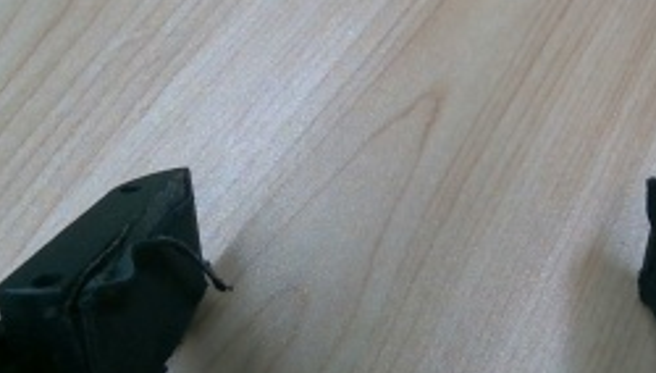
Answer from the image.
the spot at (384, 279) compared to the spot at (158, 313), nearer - the spot at (158, 313)
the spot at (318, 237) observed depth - 0.105 m
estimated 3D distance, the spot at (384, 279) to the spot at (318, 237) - 0.014 m
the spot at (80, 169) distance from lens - 0.116 m
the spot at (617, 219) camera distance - 0.101 m
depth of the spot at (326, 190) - 0.109 m
